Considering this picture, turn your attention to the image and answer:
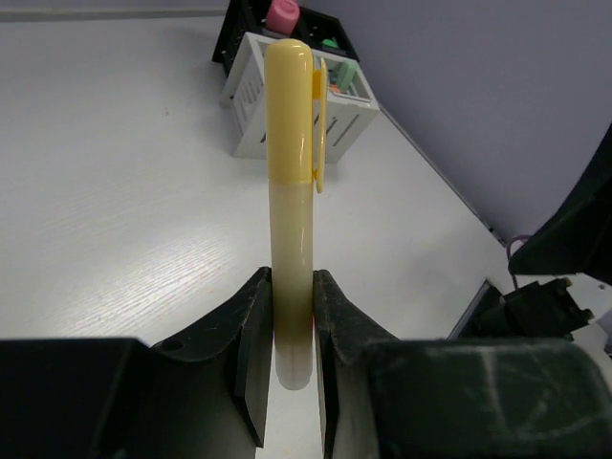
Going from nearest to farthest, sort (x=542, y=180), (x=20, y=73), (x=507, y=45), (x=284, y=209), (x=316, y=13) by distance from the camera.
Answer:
(x=284, y=209) → (x=20, y=73) → (x=316, y=13) → (x=507, y=45) → (x=542, y=180)

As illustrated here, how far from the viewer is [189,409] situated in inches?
1.71

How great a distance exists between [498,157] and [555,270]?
62.2 centimetres

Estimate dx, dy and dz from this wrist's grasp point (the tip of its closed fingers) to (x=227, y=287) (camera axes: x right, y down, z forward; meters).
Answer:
(-0.088, 0.044, 0.282)

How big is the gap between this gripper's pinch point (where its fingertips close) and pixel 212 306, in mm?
288

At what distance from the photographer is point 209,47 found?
2.118 ft

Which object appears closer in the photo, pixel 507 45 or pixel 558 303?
pixel 558 303

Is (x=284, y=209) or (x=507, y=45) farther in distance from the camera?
(x=507, y=45)

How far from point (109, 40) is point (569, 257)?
0.630 meters

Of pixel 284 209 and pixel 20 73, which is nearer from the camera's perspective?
pixel 284 209

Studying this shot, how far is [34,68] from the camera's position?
1.516 feet

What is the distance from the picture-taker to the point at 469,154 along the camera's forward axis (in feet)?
2.619

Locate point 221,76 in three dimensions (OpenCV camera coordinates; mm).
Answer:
(-145, -263, 619)

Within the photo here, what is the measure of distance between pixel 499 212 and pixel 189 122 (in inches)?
25.79

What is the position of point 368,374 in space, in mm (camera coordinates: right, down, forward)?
(5, 13, 34)

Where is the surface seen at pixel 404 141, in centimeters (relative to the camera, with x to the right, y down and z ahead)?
(20.1, -19.9, 78.9)

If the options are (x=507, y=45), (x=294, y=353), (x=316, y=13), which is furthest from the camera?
(x=507, y=45)

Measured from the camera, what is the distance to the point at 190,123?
1.754 ft

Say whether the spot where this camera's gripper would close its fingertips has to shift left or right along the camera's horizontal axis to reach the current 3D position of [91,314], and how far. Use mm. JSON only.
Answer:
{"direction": "left", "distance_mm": 200}

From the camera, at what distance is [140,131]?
0.486m

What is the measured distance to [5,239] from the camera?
0.350 m

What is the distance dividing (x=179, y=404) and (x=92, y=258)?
0.393 meters

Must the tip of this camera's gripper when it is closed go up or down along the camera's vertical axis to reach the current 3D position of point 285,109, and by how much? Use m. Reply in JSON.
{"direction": "up", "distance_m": 0.053}

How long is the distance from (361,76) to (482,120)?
0.325 meters

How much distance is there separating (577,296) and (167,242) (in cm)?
51.0

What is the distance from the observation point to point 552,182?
718 millimetres

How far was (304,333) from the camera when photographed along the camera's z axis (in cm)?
8.4
